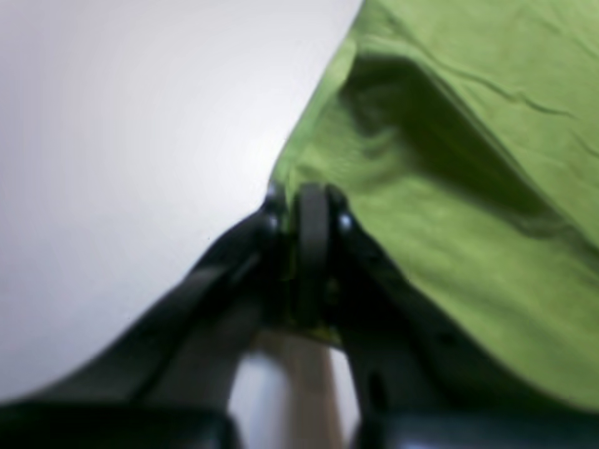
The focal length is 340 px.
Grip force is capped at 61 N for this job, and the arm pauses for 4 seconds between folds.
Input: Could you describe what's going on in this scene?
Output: A piece of green fabric with a fold in it lies on a pale, smooth surface. Dark, blurry gripper fingers reach in from the bottom of the view and meet the cloth near its left edge.
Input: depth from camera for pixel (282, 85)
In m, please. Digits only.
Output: 0.145
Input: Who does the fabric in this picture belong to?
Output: The photo gives no way to tell who owns the fabric.
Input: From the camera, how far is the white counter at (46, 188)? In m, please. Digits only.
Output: 0.117
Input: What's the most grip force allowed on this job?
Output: Grip force is capped at 61 N.
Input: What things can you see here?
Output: I can see a green cloth, a pale surface beneath it and the dark fingers of a gripper.
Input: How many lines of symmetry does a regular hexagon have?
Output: A regular hexagon has six lines of symmetry.
